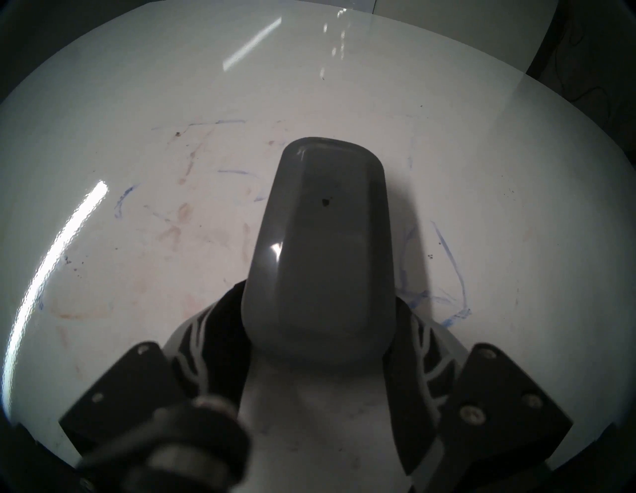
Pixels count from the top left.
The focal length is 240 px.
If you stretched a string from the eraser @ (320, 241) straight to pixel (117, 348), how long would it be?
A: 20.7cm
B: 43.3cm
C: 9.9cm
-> C: 9.9cm
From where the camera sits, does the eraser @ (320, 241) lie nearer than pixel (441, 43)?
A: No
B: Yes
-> B: Yes
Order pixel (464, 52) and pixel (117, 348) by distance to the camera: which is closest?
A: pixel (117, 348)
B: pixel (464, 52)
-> A: pixel (117, 348)
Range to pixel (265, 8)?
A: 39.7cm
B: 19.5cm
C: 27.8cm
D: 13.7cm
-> A: 39.7cm
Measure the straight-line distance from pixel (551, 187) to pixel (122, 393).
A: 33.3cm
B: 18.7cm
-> A: 33.3cm
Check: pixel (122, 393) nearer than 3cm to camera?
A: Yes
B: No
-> B: No
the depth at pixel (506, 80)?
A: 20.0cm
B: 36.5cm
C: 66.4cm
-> B: 36.5cm
